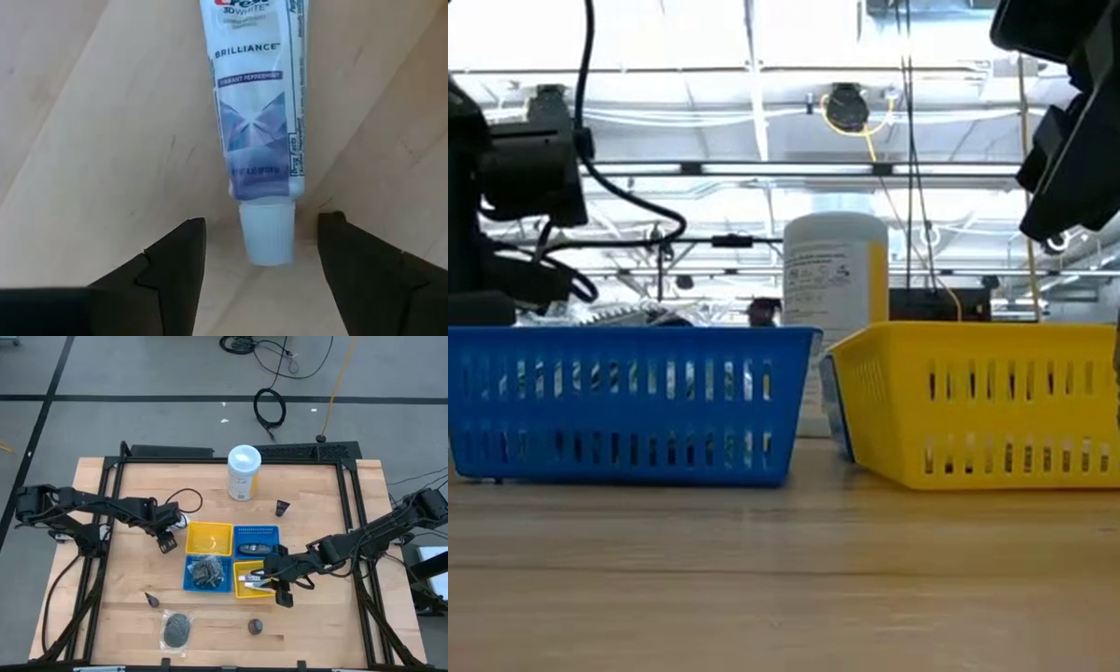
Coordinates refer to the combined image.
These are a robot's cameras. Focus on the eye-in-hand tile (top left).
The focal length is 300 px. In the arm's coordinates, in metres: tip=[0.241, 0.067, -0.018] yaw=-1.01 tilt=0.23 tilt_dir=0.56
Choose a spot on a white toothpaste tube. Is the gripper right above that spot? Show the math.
White toothpaste tube: at (255, 112)
Going straight down, the gripper lands at: (260, 224)
Error right in the image ≈ -0.004 m
Error up in the image ≈ 0.037 m
Image right, in the arm's axes = (cos(yaw), sin(yaw)) = (cos(-1.01), sin(-1.01)) = (0.532, -0.847)
Image up, in the arm's axes = (-sin(yaw), cos(yaw)) = (0.847, 0.532)
Move = error right × image right + error up × image up = -0.004 × (0.532, -0.847) + 0.037 × (0.847, 0.532) = (0.029, 0.023) m
Goal = tip + move = (0.241, 0.067) + (0.029, 0.023) = (0.270, 0.090) m
Distance to move = √(0.029² + 0.023²) = 0.037 m
Lined up (within 0.02 m)? 0.037 ≥ 0.02, so no
